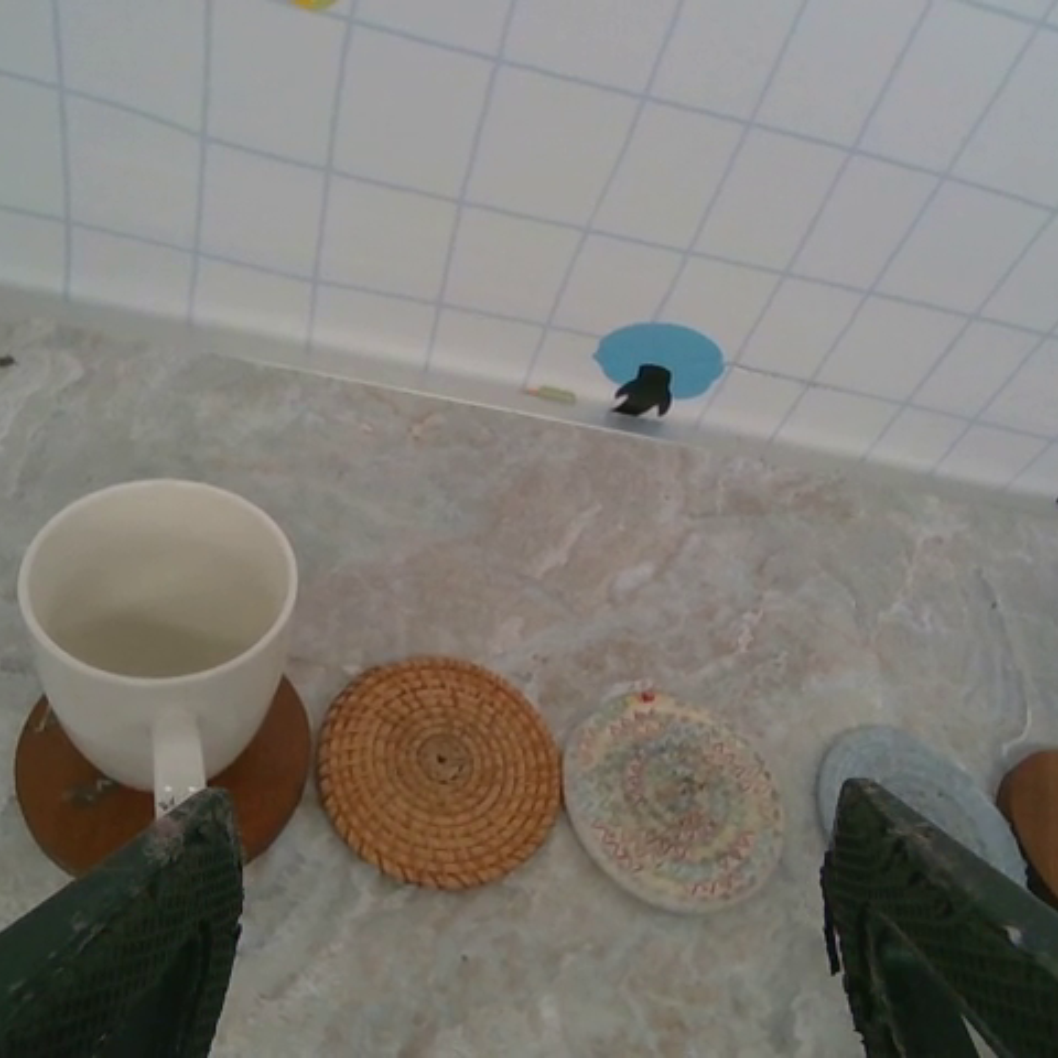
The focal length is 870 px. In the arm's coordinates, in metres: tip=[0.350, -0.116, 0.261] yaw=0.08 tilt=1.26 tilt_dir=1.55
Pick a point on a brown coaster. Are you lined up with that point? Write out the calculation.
Brown coaster: pixel (84, 794)
Going straight down, the gripper lands: below the image
Gap right in the image ≈ -0.101 m
Gap up in the image ≈ 0.108 m
Image right, in the arm's axes = (cos(yaw), sin(yaw)) = (cos(0.08), sin(0.08)) = (0.997, 0.080)
Image up, in the arm's axes = (-sin(yaw), cos(yaw)) = (-0.080, 0.997)
Move = gap right · image right + gap up · image up = -0.101 · (0.997, 0.080) + 0.108 · (-0.080, 0.997) = (-0.109, 0.100) m
New position = tip + move = (0.350, -0.116) + (-0.109, 0.100) = (0.241, -0.016) m
Length of the move = √((-0.109)² + 0.100²) = 0.148 m
Lined up (within 0.02 m)? 0.148 ≥ 0.02, so no
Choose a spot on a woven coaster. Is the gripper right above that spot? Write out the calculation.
Woven coaster: pixel (437, 772)
Going straight down, the gripper lands: below the image
Gap right in the image ≈ 0.031 m
Gap up in the image ≈ 0.141 m
Image right, in the arm's axes = (cos(yaw), sin(yaw)) = (cos(0.08), sin(0.08)) = (0.997, 0.080)
Image up, in the arm's axes = (-sin(yaw), cos(yaw)) = (-0.080, 0.997)
Move = gap right · image right + gap up · image up = 0.031 · (0.997, 0.080) + 0.141 · (-0.080, 0.997) = (0.020, 0.143) m
New position = tip + move = (0.350, -0.116) + (0.020, 0.143) = (0.370, 0.027) m
Length of the move = √(0.020² + 0.143²) = 0.144 m
Lined up (within 0.02 m)? 0.144 ≥ 0.02, so no
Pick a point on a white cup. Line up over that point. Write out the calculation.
White cup: pixel (162, 607)
Going straight down, the gripper lands: below the image
Gap right in the image ≈ -0.087 m
Gap up in the image ≈ 0.161 m
Image right, in the arm's axes = (cos(yaw), sin(yaw)) = (cos(0.08), sin(0.08)) = (0.997, 0.080)
Image up, in the arm's axes = (-sin(yaw), cos(yaw)) = (-0.080, 0.997)
Move = gap right · image right + gap up · image up = -0.087 · (0.997, 0.080) + 0.161 · (-0.080, 0.997) = (-0.100, 0.154) m
New position = tip + move = (0.350, -0.116) + (-0.100, 0.154) = (0.250, 0.038) m
Length of the move = √((-0.100)² + 0.154²) = 0.184 m
Lined up before moving (within 0.02 m)? 0.184 ≥ 0.02, so no
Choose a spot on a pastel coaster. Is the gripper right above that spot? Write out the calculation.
Pastel coaster: pixel (673, 799)
Going straight down, the gripper lands: below the image
Gap right in the image ≈ 0.140 m
Gap up in the image ≈ 0.142 m
Image right, in the arm's axes = (cos(yaw), sin(yaw)) = (cos(0.08), sin(0.08)) = (0.997, 0.080)
Image up, in the arm's axes = (-sin(yaw), cos(yaw)) = (-0.080, 0.997)
Move = gap right · image right + gap up · image up = 0.140 · (0.997, 0.080) + 0.142 · (-0.080, 0.997) = (0.128, 0.153) m
New position = tip + move = (0.350, -0.116) + (0.128, 0.153) = (0.478, 0.037) m
Length of the move = √(0.128² + 0.153²) = 0.199 m
Lined up (within 0.02 m)? 0.199 ≥ 0.02, so no
